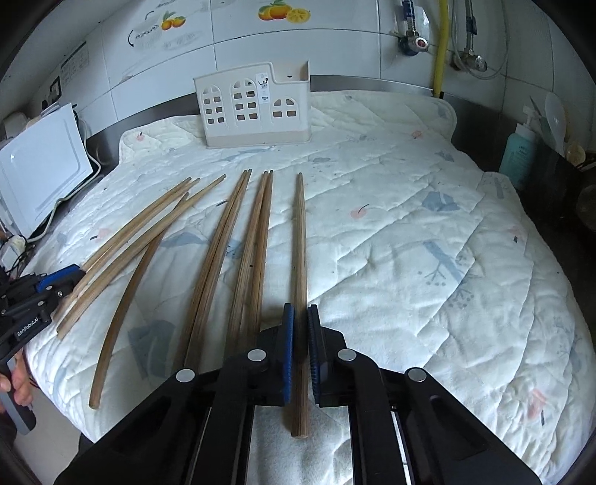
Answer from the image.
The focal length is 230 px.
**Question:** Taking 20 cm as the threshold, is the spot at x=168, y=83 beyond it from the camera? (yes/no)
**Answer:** Yes

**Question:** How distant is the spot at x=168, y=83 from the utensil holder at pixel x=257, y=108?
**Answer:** 29.0 cm

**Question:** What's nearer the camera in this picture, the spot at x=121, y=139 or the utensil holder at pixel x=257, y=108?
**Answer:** The utensil holder at pixel x=257, y=108

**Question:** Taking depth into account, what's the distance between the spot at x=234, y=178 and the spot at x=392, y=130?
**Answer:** 32.3 cm

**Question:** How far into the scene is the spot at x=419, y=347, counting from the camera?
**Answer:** 10.6 cm

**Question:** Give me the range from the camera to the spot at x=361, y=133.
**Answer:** 37.6 cm

